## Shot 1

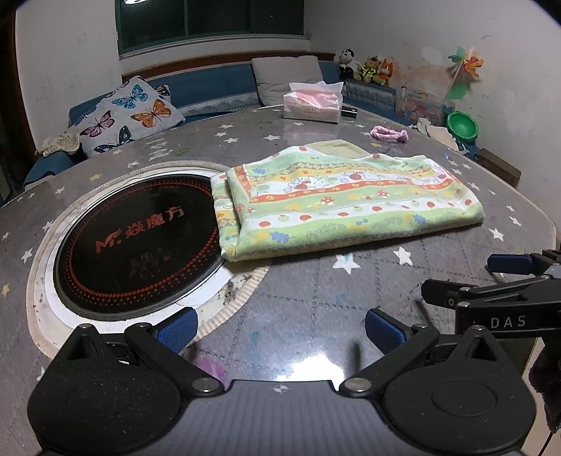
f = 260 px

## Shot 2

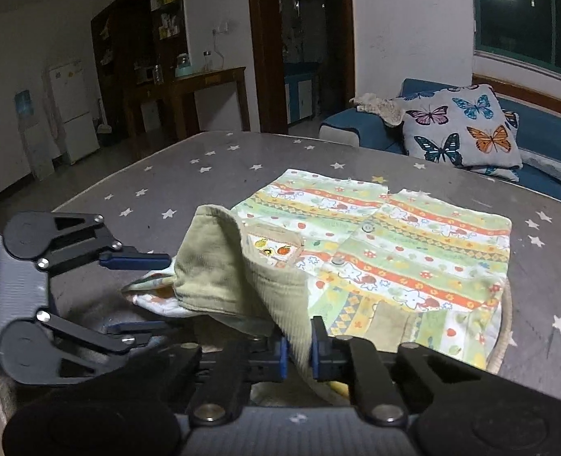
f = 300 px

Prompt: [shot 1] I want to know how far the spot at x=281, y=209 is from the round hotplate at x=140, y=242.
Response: Around 151 millimetres.

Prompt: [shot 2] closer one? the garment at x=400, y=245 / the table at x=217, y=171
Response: The nearer one is the garment.

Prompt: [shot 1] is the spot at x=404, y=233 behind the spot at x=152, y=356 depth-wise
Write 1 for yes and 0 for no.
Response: 1

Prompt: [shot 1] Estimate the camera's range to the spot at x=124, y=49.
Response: The camera is 1513 millimetres from the spot at x=124, y=49.

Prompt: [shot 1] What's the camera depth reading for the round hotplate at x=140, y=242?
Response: 245 millimetres.

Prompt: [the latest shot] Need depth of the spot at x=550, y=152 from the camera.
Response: The camera is 1164 millimetres from the spot at x=550, y=152.

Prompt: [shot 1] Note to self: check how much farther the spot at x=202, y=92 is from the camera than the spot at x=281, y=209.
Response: About 1337 millimetres further away.

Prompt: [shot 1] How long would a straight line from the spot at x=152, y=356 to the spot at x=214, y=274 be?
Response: Around 144 millimetres.

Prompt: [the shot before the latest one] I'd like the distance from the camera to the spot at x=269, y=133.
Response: 452 millimetres or so.

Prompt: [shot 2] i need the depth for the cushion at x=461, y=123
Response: 1224 millimetres from the camera.

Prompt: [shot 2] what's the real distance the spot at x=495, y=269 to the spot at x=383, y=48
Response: About 1906 millimetres, straight-line.

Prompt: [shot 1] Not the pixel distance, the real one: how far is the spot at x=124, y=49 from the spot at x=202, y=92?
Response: The distance is about 1101 millimetres.

